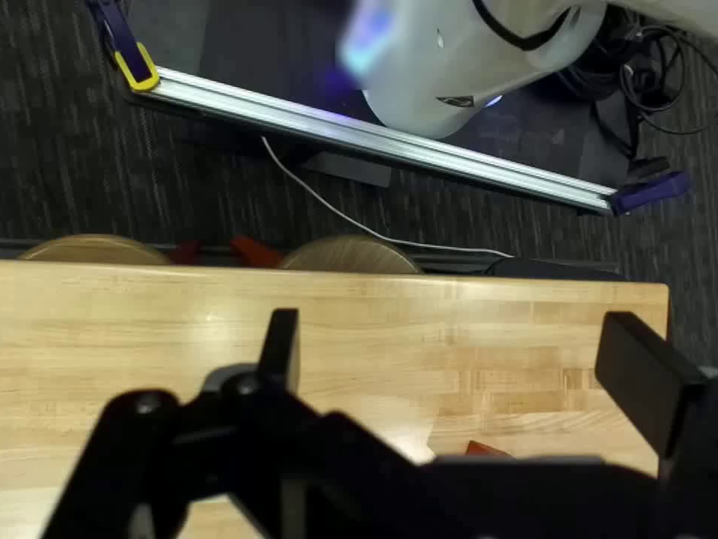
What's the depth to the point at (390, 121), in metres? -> Around 0.584 m.
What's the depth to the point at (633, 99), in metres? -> Around 0.676 m.
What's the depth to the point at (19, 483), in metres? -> Around 0.508 m.
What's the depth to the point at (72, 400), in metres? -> Around 0.519 m.
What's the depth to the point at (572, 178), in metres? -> Around 0.652 m.
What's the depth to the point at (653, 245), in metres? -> Around 2.055 m.
